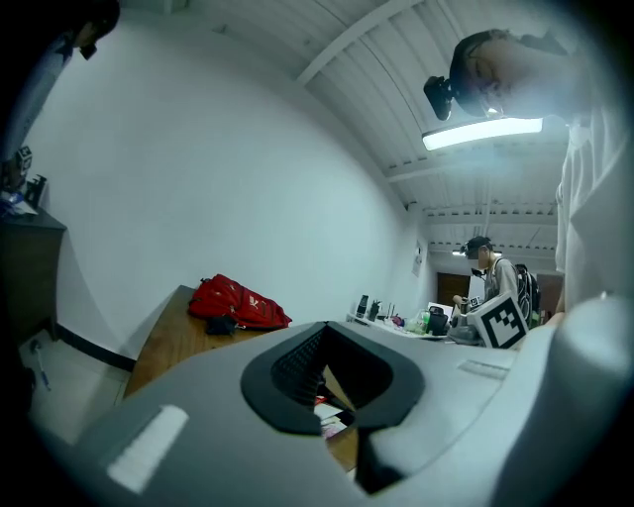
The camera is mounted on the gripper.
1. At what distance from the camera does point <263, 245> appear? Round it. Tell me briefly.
The estimated depth of point <263, 245> from the camera is 3 ft.
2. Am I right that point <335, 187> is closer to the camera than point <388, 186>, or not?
Yes
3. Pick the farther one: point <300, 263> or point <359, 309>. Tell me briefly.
Of the two, point <300, 263> and point <359, 309>, the farther is point <359, 309>.
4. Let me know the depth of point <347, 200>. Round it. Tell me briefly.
The z-distance from the camera to point <347, 200> is 5 ft.
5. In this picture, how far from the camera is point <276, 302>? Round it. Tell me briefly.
Point <276, 302> sits 4 ft from the camera.
